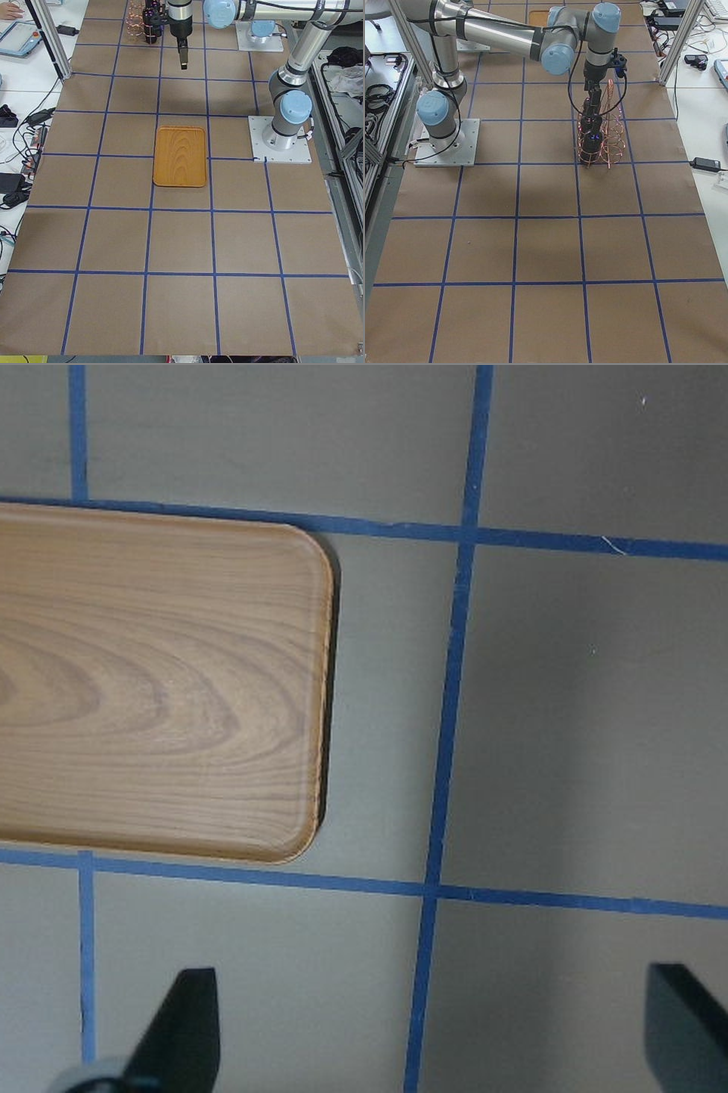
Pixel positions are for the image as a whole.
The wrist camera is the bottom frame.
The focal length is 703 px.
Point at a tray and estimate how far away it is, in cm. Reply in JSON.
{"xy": [95, 677], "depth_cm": 46.4}
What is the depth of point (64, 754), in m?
0.477
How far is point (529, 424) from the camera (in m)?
0.424
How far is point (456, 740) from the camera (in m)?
0.468
